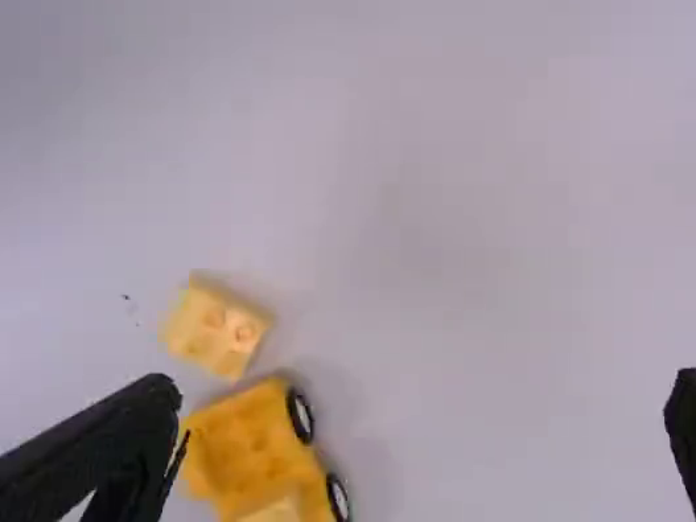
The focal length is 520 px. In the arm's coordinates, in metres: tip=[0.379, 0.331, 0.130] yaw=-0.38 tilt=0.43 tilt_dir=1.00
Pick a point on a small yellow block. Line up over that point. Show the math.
Small yellow block: at (214, 329)
Where the gripper would land: (398, 270)
Error right in the image ≈ -0.084 m
Error up in the image ≈ -0.023 m
Image right, in the arm's axes = (cos(yaw), sin(yaw)) = (cos(-0.38), sin(-0.38)) = (0.929, -0.371)
Image up, in the arm's axes = (-sin(yaw), cos(yaw)) = (0.371, 0.929)
Move = error right × image right + error up × image up = -0.084 × (0.929, -0.371) + (-0.023) × (0.371, 0.929) = (-0.087, 0.010) m
New position = tip + move = (0.379, 0.331) + (-0.087, 0.010) = (0.292, 0.341) m
Distance to move = √((-0.087)² + 0.010²) = 0.088 m
Lined up to begin with (within 0.02 m)? 0.088 ≥ 0.02, so no
